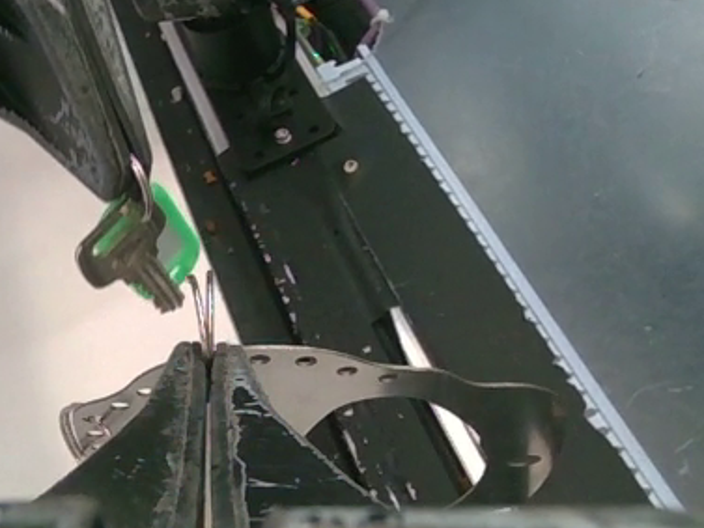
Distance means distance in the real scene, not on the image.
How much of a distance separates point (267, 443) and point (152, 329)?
41.9cm

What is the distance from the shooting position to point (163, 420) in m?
0.101

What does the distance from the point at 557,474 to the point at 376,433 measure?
3.57 inches

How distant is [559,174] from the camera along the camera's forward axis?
1.651 feet

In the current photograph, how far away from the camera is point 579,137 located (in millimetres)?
515

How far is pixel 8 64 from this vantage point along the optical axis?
175 mm

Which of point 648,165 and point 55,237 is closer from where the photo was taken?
point 648,165

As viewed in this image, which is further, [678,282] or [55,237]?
[55,237]

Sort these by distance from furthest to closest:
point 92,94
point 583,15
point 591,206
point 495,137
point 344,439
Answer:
point 583,15, point 495,137, point 591,206, point 344,439, point 92,94

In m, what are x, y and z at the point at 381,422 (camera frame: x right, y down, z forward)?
(0.014, 0.085, 0.439)

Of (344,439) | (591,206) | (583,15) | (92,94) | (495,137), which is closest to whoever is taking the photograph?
(92,94)

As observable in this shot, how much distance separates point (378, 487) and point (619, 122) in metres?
0.267

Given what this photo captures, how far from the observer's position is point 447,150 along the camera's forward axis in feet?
1.731

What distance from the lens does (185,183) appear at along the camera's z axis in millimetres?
558

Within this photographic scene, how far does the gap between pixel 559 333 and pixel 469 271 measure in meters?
0.060

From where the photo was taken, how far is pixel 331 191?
523 mm

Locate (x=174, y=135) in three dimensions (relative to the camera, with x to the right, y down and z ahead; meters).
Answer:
(-0.133, -0.096, 0.583)

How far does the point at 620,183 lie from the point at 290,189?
19.8cm

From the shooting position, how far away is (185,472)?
86mm

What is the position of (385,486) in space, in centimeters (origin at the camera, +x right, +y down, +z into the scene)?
(1.5, 11.5, 42.2)

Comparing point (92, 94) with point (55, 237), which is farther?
point (55, 237)

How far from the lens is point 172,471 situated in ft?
0.280

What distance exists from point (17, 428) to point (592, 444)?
32.8 cm
